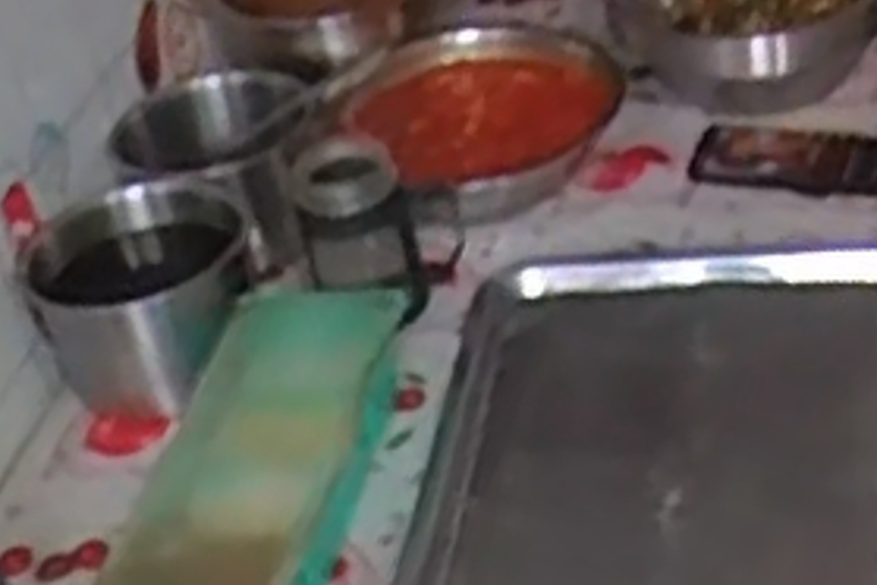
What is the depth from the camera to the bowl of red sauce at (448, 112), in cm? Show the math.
Edges: (308, 124), (611, 124)
True span across the line of sight ≈ 25.0 cm
Apparent span = 611 - 308 = 303 px
Focal length ≈ 1750 px
Depth = focal length * true span / apparent span = 1750 * 25.0 / 303 = 144.4 cm
